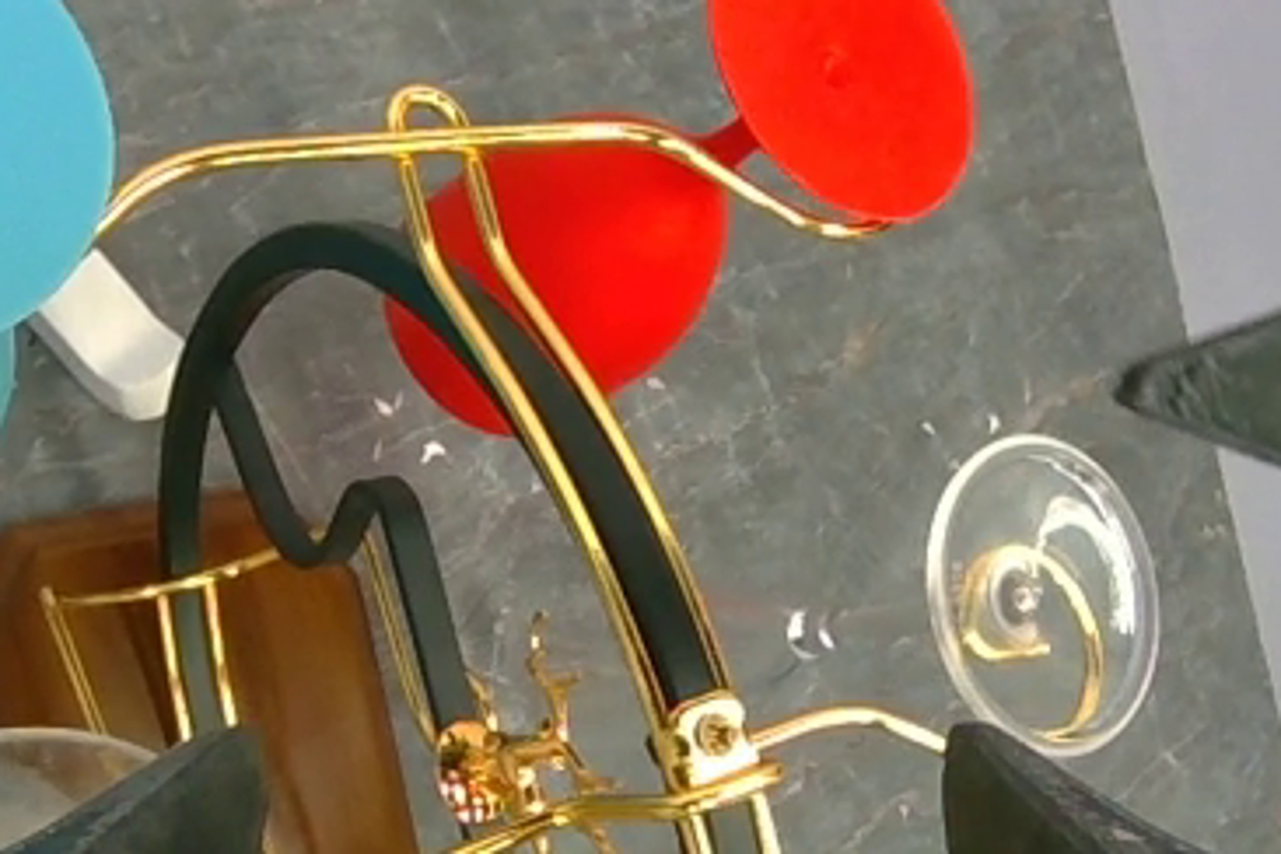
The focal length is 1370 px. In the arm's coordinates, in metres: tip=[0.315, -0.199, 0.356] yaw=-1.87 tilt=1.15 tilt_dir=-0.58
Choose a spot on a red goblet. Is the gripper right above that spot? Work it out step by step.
Red goblet: pixel (841, 57)
Going straight down, the gripper lands at: (46, 806)
Offset right in the picture ≈ 0.112 m
Offset up in the picture ≈ 0.158 m
Picture right, in the arm's axes = (cos(yaw), sin(yaw)) = (cos(-1.87), sin(-1.87)) = (-0.295, -0.956)
Picture up, in the arm's axes = (-sin(yaw), cos(yaw)) = (0.956, -0.295)
Move = offset right × picture right + offset up × picture up = 0.112 × (-0.295, -0.956) + 0.158 × (0.956, -0.295) = (0.118, -0.154) m
Goal = tip + move = (0.315, -0.199) + (0.118, -0.154) = (0.433, -0.353) m
Length of the move = √(0.118² + (-0.154)²) = 0.194 m
Lined up (within 0.02 m)? 0.194 ≥ 0.02, so no
